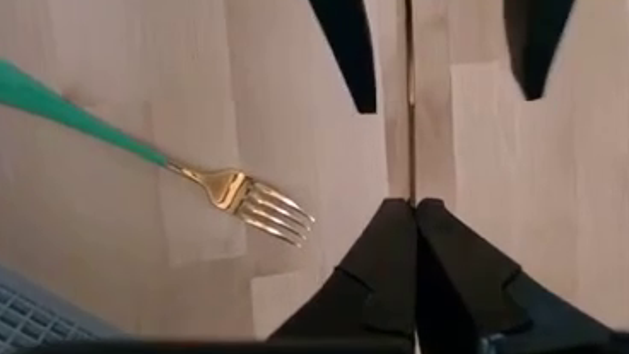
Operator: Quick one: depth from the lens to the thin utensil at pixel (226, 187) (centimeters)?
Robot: 34.1 cm.
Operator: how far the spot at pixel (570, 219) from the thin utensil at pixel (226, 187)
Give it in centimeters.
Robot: 24.2 cm.
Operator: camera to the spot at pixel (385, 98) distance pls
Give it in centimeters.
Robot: 35.0 cm.
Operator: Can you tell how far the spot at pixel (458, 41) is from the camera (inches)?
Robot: 13.9 in.
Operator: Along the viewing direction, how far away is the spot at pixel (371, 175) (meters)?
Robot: 0.357 m.
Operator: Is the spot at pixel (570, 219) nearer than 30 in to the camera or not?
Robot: Yes.
